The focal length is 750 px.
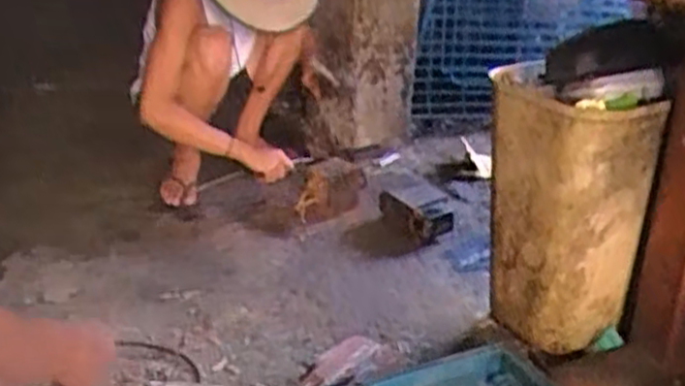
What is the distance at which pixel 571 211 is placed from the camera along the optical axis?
1.226 meters

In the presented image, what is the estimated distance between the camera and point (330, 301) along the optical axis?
154.4 cm

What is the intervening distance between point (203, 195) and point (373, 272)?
638mm

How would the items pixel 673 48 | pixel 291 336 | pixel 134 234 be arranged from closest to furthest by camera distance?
pixel 673 48 < pixel 291 336 < pixel 134 234

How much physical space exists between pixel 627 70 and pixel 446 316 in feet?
2.036

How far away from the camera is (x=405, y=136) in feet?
7.563

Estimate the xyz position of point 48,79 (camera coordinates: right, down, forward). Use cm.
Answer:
(-106.5, -41.3, 273.6)

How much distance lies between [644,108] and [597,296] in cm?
35.5

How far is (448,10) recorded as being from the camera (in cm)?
217.7

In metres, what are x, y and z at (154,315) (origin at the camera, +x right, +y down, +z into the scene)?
(-0.387, 0.252, 1.551)

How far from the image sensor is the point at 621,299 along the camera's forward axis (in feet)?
4.475

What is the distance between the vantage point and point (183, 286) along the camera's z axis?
5.262ft

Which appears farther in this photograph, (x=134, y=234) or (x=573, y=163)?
(x=134, y=234)

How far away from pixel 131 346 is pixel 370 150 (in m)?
1.014

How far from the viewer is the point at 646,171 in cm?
124.4

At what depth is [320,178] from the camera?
1.880 metres

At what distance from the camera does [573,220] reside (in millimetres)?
1237

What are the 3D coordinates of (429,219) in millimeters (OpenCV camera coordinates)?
(206, 63, 1774)

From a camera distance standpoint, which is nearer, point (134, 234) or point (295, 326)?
point (295, 326)

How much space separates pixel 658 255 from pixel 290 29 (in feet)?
3.080

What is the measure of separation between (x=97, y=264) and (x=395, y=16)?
37.42 inches

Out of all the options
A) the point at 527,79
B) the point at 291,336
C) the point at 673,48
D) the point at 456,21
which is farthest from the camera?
the point at 456,21
